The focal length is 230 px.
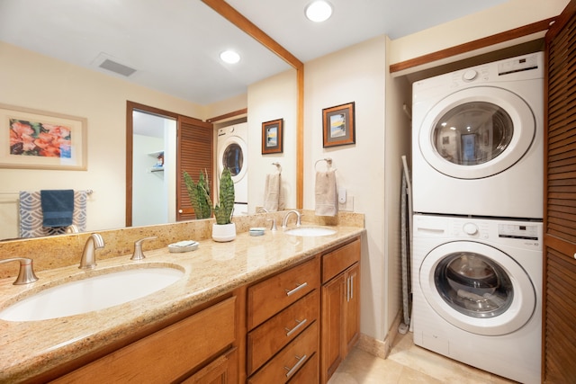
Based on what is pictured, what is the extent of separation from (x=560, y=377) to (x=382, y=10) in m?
2.21

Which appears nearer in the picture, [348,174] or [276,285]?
[276,285]

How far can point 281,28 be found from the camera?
1.63m

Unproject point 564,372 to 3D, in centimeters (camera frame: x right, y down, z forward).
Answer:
(131, 85, 108)

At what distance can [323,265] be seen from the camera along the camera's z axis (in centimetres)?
121

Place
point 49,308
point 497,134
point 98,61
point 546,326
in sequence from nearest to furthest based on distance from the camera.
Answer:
point 49,308 < point 98,61 < point 546,326 < point 497,134

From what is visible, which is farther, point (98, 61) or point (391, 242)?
point (391, 242)

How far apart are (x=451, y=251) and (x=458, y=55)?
1.31 metres

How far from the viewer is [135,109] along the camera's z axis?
39.8 inches

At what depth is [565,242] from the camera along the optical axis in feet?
3.53

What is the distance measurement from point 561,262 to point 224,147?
1866mm

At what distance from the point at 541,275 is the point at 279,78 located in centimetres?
212

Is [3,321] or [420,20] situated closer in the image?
[3,321]

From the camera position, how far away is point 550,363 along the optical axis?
1197 mm

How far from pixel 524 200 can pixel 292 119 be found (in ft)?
5.36

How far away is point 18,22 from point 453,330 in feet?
8.45

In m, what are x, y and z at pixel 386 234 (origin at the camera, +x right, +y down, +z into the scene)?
(0.73, 0.31, 1.68)

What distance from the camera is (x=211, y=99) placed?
1.33m

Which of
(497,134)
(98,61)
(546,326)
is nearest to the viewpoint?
(98,61)

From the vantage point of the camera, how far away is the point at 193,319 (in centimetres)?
61

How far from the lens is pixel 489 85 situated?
55.5 inches

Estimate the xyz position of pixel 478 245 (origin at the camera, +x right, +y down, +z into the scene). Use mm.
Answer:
(1190, 332, 1424)

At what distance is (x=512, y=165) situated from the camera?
4.42 feet
